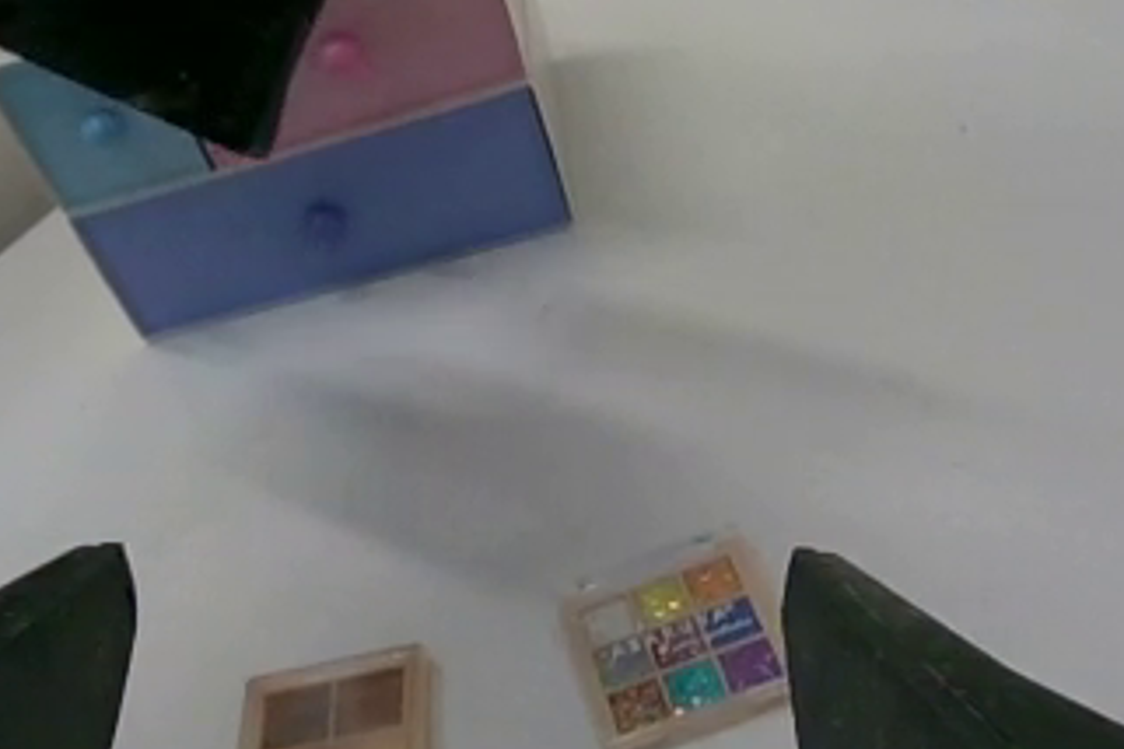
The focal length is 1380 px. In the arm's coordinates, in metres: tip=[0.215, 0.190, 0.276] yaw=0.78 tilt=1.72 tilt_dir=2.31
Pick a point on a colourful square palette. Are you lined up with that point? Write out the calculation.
Colourful square palette: at (677, 649)
Going straight down, the gripper lands: below the image
Error right in the image ≈ -0.019 m
Error up in the image ≈ 0.195 m
Image right, in the arm's axes = (cos(yaw), sin(yaw)) = (cos(0.78), sin(0.78)) = (0.711, 0.703)
Image up, in the arm's axes = (-sin(yaw), cos(yaw)) = (-0.703, 0.711)
Move = error right * image right + error up * image up = -0.019 * (0.711, 0.703) + 0.195 * (-0.703, 0.711) = (-0.151, 0.125) m
New position = tip + move = (0.215, 0.190) + (-0.151, 0.125) = (0.064, 0.315) m
Distance to move = sqrt((-0.151)^2 + 0.125^2) = 0.196 m
Lined up (within 0.02 m)? 0.196 >= 0.02, so no
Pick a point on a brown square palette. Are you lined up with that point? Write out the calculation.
Brown square palette: at (330, 747)
Going straight down, the gripper lands: below the image
Error right in the image ≈ -0.142 m
Error up in the image ≈ 0.178 m
Image right, in the arm's axes = (cos(yaw), sin(yaw)) = (cos(0.78), sin(0.78)) = (0.711, 0.703)
Image up, in the arm's axes = (-sin(yaw), cos(yaw)) = (-0.703, 0.711)
Move = error right * image right + error up * image up = -0.142 * (0.711, 0.703) + 0.178 * (-0.703, 0.711) = (-0.226, 0.027) m
New position = tip + move = (0.215, 0.190) + (-0.226, 0.027) = (-0.011, 0.217) m
Distance to move = sqrt((-0.226)^2 + 0.027^2) = 0.228 m
Lined up (within 0.02 m)? 0.228 >= 0.02, so no
